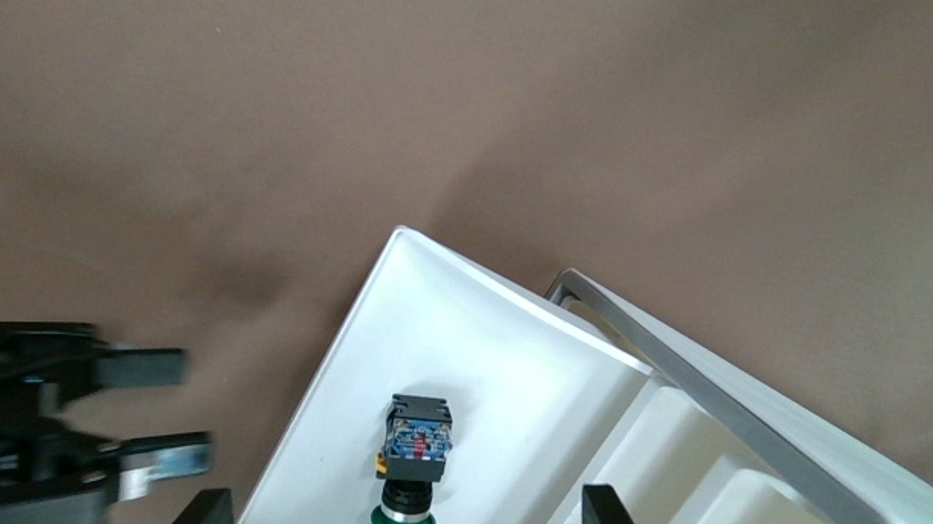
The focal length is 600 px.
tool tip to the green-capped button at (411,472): 172 millimeters.
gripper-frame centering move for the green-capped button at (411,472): Left 7 millimeters, down 65 millimeters.
